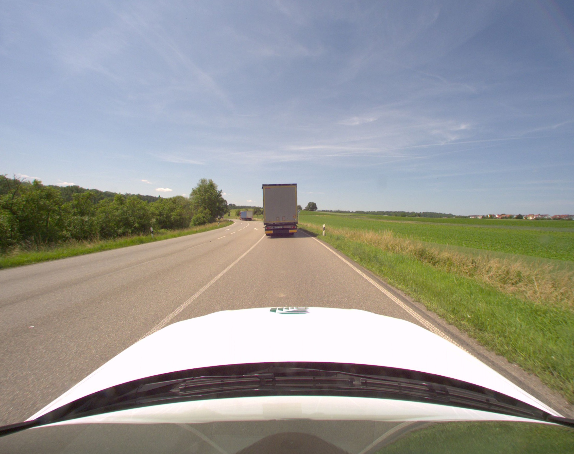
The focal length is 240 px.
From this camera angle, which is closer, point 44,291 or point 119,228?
point 44,291

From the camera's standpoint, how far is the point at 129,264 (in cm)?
838

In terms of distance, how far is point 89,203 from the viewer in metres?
21.6

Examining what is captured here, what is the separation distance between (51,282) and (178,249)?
6.47 m

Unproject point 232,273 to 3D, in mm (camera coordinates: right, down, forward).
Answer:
(-1524, 1256, 6712)

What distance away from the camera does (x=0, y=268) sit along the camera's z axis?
8004 mm

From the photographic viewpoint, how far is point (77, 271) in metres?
7.29

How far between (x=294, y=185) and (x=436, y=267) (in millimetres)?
11500

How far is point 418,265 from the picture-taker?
7380 mm

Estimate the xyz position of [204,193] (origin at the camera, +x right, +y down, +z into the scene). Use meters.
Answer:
(-26.04, -10.37, 74.95)

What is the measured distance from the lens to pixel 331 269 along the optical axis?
7.09 meters

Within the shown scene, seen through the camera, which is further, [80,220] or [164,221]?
[164,221]

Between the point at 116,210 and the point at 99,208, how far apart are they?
5.65 m

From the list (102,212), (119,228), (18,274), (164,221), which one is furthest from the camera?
(164,221)

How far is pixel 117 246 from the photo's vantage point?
13657 mm

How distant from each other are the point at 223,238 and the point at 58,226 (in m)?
13.4

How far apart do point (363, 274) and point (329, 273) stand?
2.95 feet

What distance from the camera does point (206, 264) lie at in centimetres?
783

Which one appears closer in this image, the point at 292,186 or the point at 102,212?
the point at 292,186

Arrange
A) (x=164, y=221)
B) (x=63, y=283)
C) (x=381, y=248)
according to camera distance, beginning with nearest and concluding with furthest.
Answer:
(x=63, y=283) → (x=381, y=248) → (x=164, y=221)

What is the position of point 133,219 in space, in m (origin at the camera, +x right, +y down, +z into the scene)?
(-17.75, -0.87, 27.52)

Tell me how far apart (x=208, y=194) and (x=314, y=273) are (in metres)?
72.6

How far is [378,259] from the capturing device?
302 inches
